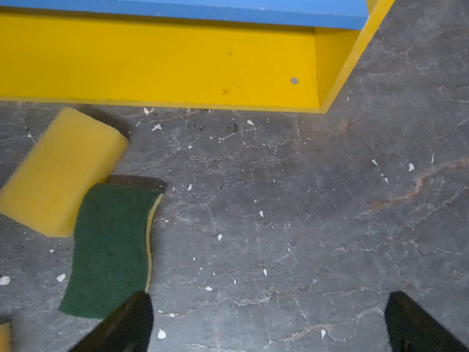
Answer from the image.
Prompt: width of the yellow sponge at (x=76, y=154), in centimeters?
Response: 7.1 centimeters.

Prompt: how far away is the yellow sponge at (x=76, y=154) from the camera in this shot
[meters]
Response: 0.261 meters.

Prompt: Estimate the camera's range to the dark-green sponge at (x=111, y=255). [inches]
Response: 9.3 inches.

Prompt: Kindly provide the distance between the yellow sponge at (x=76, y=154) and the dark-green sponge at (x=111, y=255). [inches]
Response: 4.1 inches.

